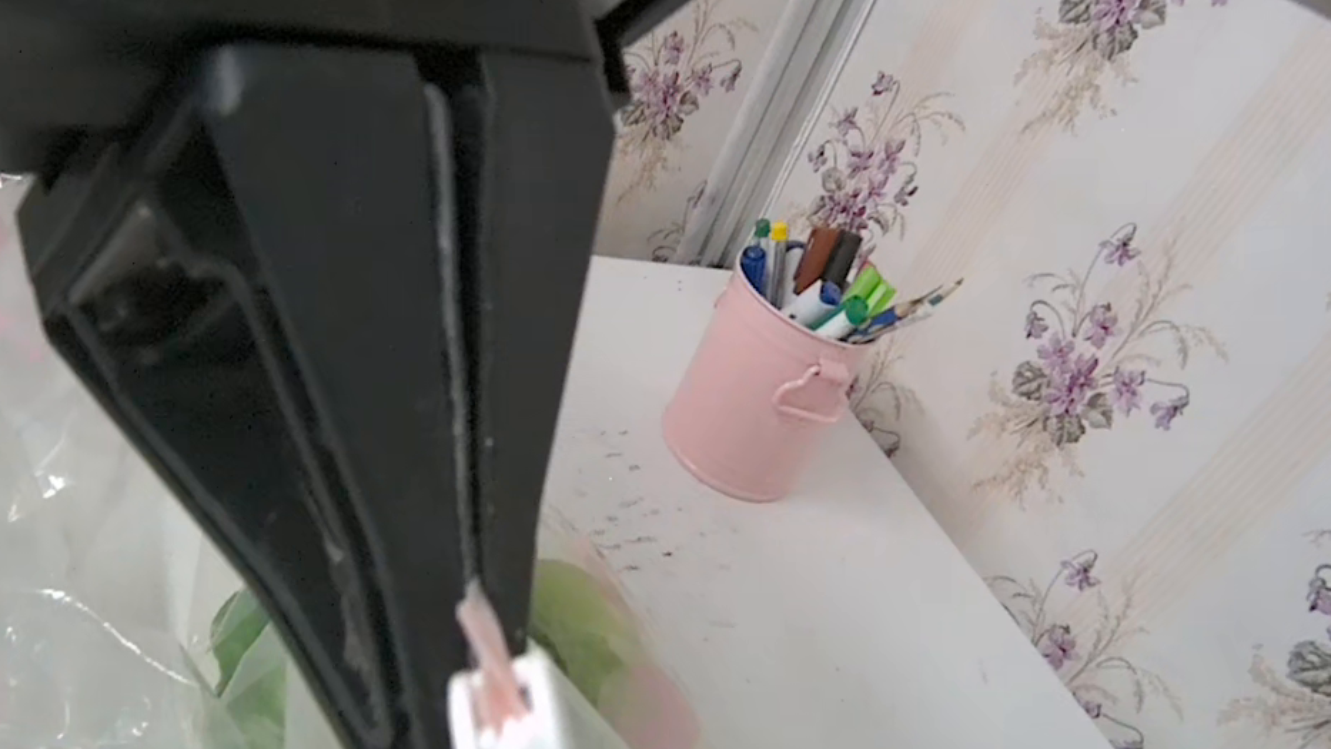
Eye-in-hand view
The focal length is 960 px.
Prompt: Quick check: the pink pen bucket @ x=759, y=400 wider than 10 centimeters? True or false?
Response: False.

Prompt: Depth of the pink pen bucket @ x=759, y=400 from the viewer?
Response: Approx. 55.4 centimeters.

